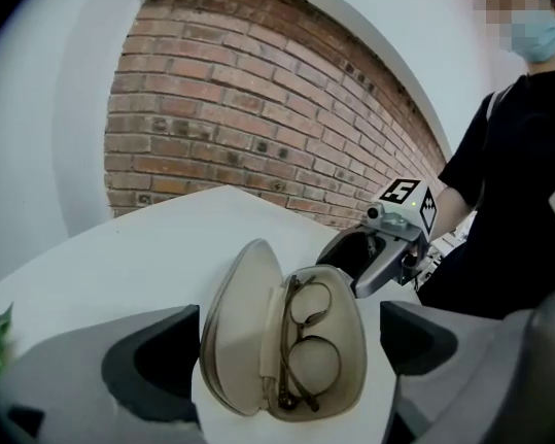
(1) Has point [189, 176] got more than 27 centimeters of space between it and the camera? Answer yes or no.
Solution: Yes
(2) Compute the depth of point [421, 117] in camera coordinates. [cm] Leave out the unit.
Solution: 61.8
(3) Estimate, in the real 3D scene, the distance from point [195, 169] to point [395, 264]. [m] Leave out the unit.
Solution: 0.547
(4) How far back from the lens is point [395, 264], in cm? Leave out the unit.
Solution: 14.6
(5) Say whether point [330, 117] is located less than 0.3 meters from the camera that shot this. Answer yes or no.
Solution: No
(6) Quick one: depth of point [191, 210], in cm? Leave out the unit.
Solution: 30.8
